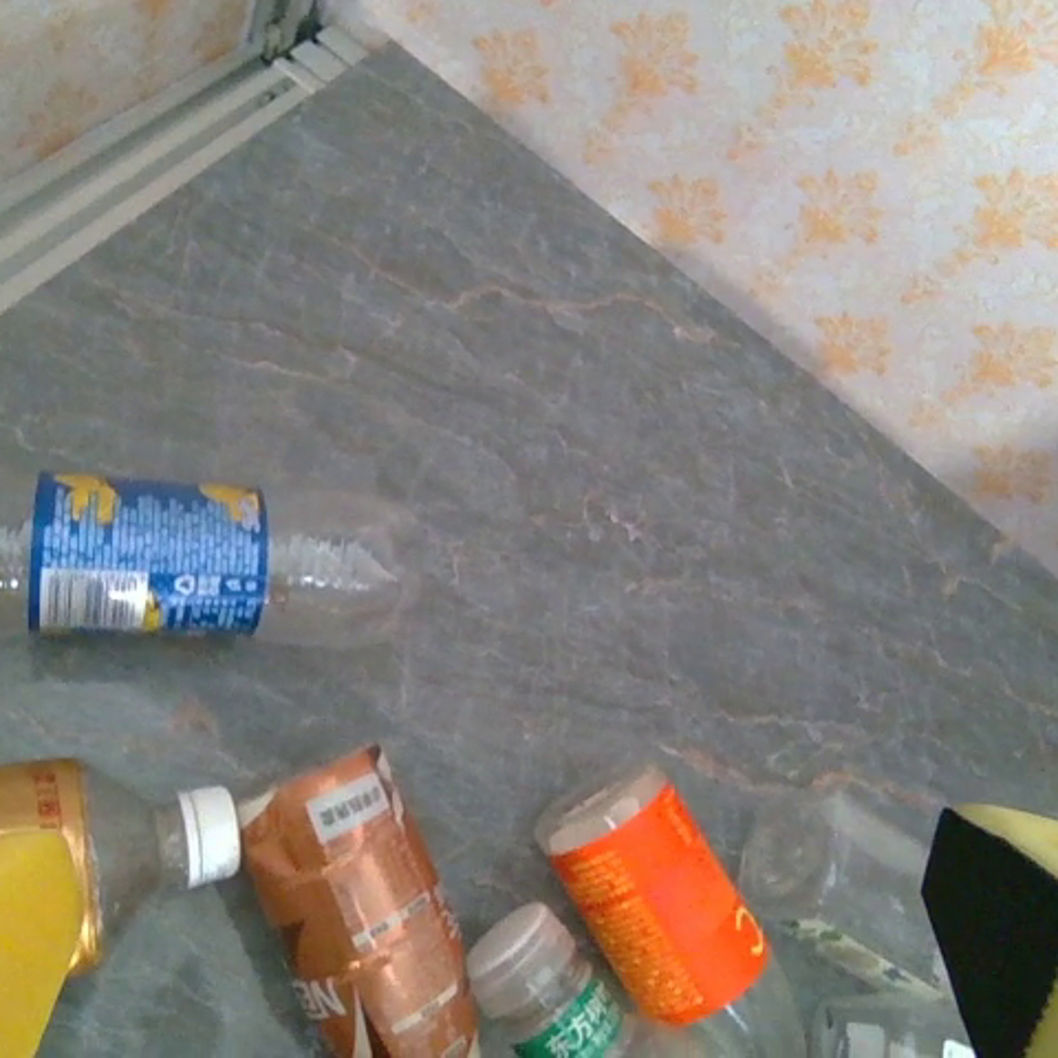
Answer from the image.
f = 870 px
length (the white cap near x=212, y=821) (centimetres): 2.9
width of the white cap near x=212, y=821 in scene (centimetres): 1.6
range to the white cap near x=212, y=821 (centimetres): 27.7
